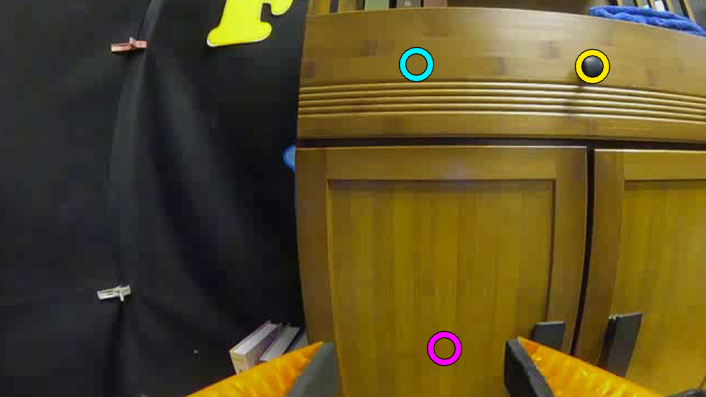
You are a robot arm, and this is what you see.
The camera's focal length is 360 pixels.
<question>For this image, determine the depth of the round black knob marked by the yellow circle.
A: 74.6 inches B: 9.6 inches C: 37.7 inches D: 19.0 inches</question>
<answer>B</answer>
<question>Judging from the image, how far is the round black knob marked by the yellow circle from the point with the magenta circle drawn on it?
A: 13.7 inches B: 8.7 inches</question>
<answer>A</answer>
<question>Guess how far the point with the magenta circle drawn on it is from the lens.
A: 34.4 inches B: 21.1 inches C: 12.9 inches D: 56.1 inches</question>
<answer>C</answer>
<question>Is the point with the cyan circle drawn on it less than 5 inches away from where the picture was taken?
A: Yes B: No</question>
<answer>B</answer>
